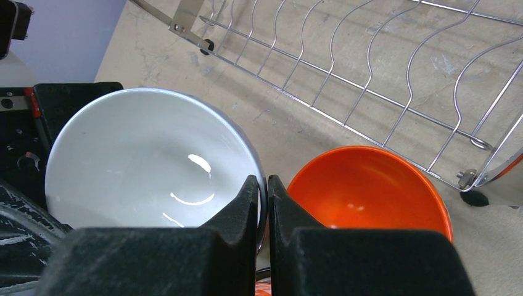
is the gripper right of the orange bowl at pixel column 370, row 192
No
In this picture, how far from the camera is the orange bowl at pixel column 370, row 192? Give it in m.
In this image, the depth of the orange bowl at pixel column 370, row 192 is roughly 0.193 metres.
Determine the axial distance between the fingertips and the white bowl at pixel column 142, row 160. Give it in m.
The along-axis distance from the fingertips to the white bowl at pixel column 142, row 160 works out to 0.020 metres.
